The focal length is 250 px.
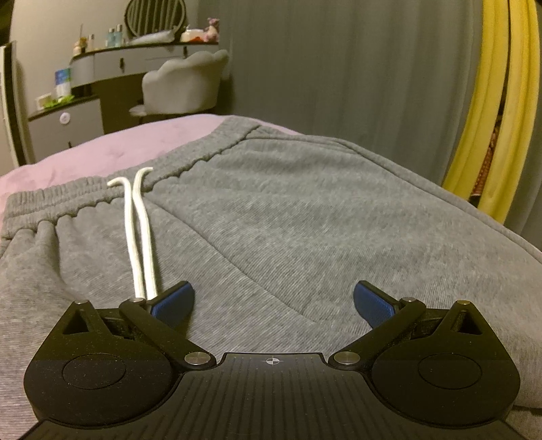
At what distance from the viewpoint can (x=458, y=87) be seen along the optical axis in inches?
23.13

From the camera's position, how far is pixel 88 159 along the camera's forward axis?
0.262 m

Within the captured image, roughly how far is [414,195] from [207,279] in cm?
23.5

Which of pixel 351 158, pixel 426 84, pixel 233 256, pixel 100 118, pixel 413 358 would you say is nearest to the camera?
pixel 413 358

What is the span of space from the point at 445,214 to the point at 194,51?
4.904 feet

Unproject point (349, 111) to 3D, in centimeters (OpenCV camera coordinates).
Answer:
(30.4, -49.4, 90.4)

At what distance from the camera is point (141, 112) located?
108.9 cm

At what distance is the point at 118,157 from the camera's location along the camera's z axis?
0.879 ft

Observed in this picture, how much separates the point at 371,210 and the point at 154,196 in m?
0.190

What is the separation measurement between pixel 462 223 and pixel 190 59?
1.207m

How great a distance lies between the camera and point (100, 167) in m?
0.244

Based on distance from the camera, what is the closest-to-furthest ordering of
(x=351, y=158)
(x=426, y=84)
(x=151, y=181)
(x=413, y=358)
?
(x=413, y=358) < (x=151, y=181) < (x=351, y=158) < (x=426, y=84)

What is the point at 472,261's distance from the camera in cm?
16.4

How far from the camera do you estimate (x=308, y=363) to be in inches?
2.41

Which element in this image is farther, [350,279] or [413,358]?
[350,279]

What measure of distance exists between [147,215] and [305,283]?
0.397 feet

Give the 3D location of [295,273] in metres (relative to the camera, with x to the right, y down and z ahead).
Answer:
(0.012, 0.024, 0.145)

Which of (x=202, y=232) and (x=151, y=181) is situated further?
(x=151, y=181)

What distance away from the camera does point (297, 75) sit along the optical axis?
96.7 cm

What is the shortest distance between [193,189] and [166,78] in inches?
42.86

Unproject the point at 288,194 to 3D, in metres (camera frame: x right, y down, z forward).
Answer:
(0.013, -0.034, 0.221)

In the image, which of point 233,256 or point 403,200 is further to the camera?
point 403,200

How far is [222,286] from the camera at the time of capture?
13.2cm
